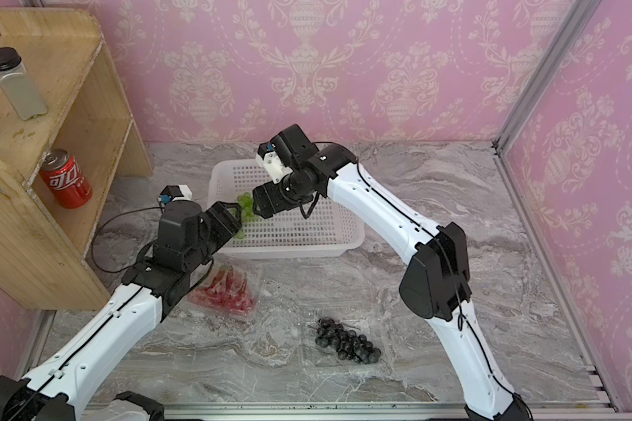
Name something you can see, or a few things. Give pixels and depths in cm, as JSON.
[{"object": "black grape bunch", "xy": [348, 345], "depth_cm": 83.3}, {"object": "red cola can", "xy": [70, 188], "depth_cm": 77.2}]
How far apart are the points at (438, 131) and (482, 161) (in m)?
0.15
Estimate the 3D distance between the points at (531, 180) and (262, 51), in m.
0.80
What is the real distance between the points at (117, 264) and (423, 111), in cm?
90.1
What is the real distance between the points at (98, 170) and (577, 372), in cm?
106.0
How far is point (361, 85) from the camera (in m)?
1.10
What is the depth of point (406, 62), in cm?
105.3
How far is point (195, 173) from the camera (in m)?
1.17
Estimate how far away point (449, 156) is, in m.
1.20
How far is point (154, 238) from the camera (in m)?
1.03
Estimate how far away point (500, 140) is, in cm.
124.0
